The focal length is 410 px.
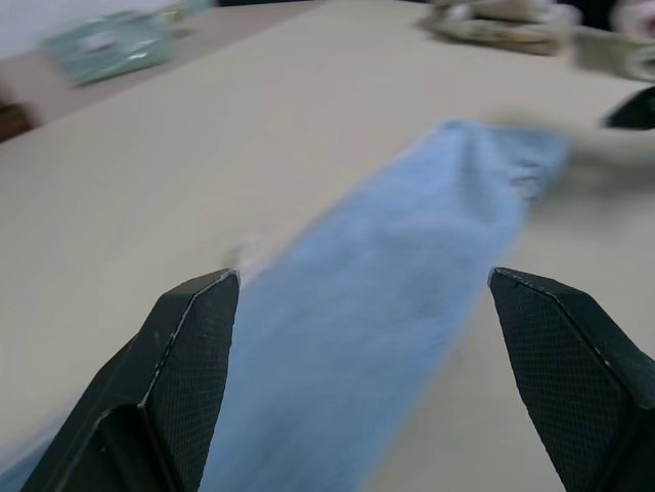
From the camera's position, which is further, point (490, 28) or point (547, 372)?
point (490, 28)

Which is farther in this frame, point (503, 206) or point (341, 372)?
point (503, 206)

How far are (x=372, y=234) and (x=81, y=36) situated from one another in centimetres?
47.6

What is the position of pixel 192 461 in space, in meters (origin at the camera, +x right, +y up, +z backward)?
(-0.023, -0.036, -0.068)

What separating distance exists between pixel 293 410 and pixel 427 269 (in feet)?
0.350

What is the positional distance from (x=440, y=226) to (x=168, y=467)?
21.6 cm

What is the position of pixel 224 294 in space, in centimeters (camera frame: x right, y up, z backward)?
(-2.4, -1.1, -9.3)

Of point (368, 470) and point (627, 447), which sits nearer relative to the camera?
point (627, 447)

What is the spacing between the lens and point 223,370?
8.9 cm

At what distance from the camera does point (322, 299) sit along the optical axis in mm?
203

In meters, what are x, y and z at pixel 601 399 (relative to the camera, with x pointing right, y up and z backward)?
(0.042, -0.024, -0.062)

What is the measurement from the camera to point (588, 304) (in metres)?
0.074

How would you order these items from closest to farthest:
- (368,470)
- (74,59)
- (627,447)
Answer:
1. (627,447)
2. (368,470)
3. (74,59)

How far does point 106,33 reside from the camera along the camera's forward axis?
0.485 metres

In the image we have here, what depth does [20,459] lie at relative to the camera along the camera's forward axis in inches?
6.06

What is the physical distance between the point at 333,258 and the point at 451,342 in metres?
0.077

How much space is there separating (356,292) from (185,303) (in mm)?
141

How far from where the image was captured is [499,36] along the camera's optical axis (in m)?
0.497

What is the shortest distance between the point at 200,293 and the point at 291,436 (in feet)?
0.328

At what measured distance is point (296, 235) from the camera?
248 mm

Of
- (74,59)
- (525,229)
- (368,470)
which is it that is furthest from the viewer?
(74,59)

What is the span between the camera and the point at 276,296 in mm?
205

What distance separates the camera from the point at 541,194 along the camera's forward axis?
278mm
